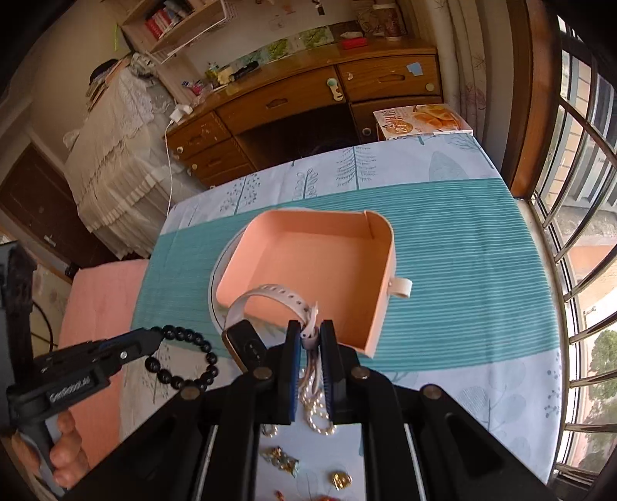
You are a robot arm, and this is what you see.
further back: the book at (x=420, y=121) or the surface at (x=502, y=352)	the book at (x=420, y=121)
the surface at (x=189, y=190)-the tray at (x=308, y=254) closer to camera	the tray at (x=308, y=254)
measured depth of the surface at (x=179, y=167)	1050 mm
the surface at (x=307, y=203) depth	330 mm
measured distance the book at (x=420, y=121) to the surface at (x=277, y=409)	666 mm
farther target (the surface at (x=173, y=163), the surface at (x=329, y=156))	the surface at (x=173, y=163)
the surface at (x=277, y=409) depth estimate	69 mm
